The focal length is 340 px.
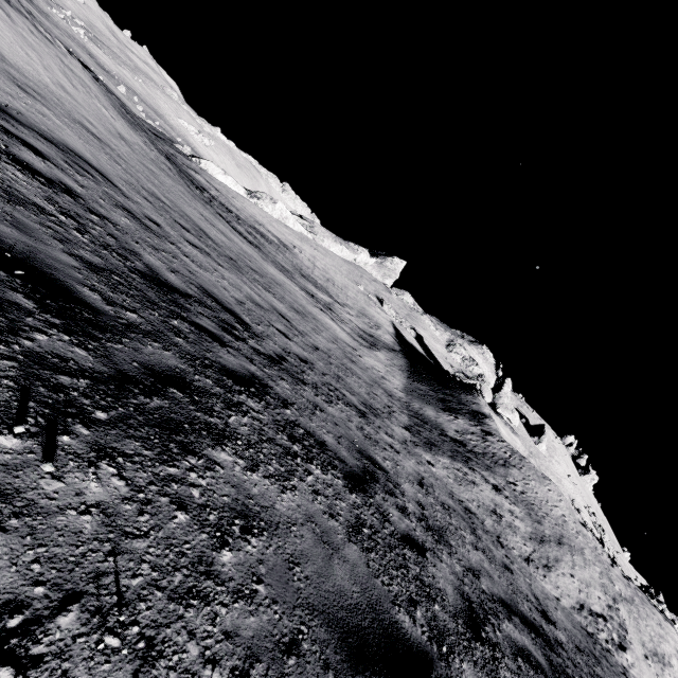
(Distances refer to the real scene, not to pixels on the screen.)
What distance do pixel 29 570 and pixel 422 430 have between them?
13.6 m

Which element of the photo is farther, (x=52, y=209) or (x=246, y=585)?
(x=52, y=209)

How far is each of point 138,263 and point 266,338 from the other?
9.65ft

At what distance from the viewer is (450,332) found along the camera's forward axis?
173ft

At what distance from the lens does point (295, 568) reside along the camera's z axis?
2.35 m

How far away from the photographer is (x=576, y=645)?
7.93 metres

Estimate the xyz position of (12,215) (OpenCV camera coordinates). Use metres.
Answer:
(-3.23, -1.22, 3.35)

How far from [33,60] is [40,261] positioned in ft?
34.9

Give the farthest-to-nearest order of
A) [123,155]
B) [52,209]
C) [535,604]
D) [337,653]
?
[123,155]
[535,604]
[52,209]
[337,653]

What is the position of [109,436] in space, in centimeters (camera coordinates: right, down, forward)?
(-133, 57, 197)

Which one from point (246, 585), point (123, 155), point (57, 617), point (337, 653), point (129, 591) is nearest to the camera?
point (57, 617)

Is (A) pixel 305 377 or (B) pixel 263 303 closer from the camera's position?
(A) pixel 305 377

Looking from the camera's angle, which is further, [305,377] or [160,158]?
[160,158]

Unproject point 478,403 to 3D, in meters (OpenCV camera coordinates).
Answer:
(9.98, 4.59, 24.28)

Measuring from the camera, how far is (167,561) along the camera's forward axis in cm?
165

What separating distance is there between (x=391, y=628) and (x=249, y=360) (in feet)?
12.4

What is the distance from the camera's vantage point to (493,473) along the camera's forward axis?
15328mm

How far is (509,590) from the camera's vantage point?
7.09 metres

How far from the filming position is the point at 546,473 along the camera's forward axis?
4247 centimetres

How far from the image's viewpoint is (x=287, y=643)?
182 centimetres

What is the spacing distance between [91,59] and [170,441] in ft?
363

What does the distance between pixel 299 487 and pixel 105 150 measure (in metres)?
10.0

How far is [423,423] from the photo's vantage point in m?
15.0
